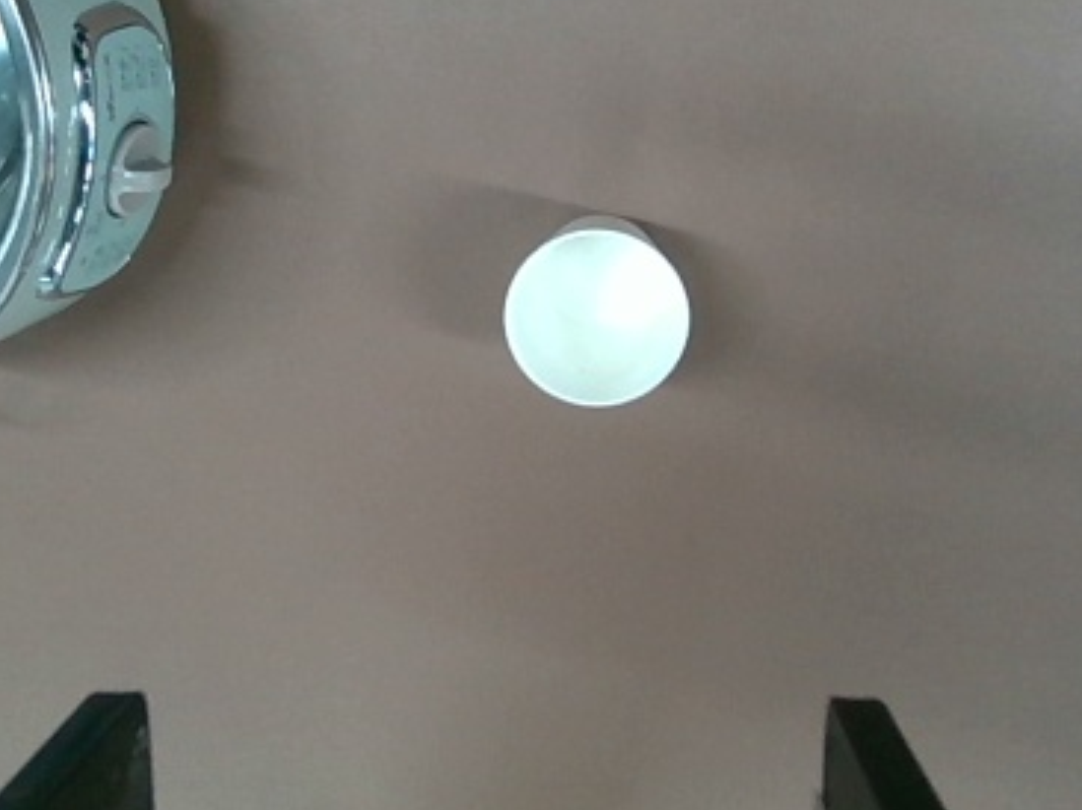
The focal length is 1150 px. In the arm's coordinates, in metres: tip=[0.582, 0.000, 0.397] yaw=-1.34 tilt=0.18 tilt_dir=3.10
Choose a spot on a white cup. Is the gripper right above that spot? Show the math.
White cup: at (598, 300)
Spot straight below the gripper: (572, 272)
Error right in the picture: about 0.011 m
Error up in the picture: about -0.012 m
Picture right, in the arm's axes = (cos(yaw), sin(yaw)) = (cos(-1.34), sin(-1.34)) = (0.229, -0.973)
Picture up, in the arm's axes = (-sin(yaw), cos(yaw)) = (0.973, 0.229)
Move = error right * picture right + error up * picture up = 0.011 * (0.229, -0.973) + (-0.012) * (0.973, 0.229) = (-0.009, -0.013) m
Target = tip + move = (0.582, 0.000) + (-0.009, -0.013) = (0.573, -0.013) m
Length of the move = sqrt((-0.009)^2 + (-0.013)^2) = 0.016 m
Lined up (within 0.02 m)? 0.016 < 0.02, so yes
